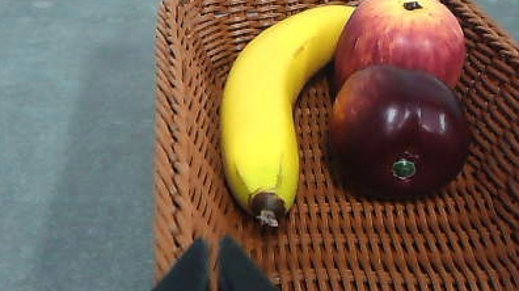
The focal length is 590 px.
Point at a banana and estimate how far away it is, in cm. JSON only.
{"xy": [265, 104], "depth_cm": 29.9}
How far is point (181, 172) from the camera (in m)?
0.227
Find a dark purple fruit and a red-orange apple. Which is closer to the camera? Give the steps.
Dark purple fruit: at (400, 131), depth: about 27.0 cm
Red-orange apple: at (400, 36), depth: about 31.6 cm
Comparison: 27.0 < 31.6
Closer: dark purple fruit
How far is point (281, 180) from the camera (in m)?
0.261
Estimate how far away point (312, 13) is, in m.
0.373
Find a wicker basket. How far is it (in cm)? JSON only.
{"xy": [180, 138], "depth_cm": 24.6}
